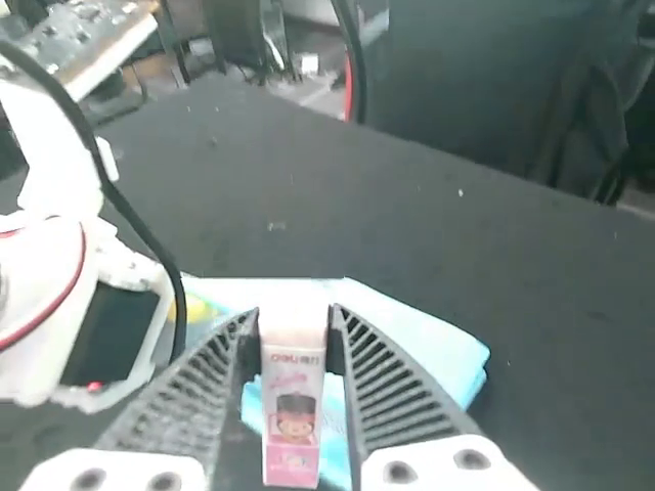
[request] What's the spatial distance between the black table seen at column 409, row 224 and the eraser seen at column 292, row 409? Measure in m. Answer in JSON.
[reply] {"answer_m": 0.304}
[request] How far is the eraser seen at column 292, row 409 from me, looking through this camera? Measure in m. Answer in JSON.
[reply] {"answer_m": 0.132}
[request] Based on this photo, what's the distance between point column 243, row 244 and point column 575, row 395? Measure in m. Answer in JSON.
[reply] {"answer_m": 0.281}
[request] I'd like the distance from the camera to the black table seen at column 409, row 224. Measure in m. Answer in JSON.
[reply] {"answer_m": 0.416}
[request] What's the distance from my viewpoint to point column 575, row 395? Measure in m. Answer in JSON.
[reply] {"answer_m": 0.299}
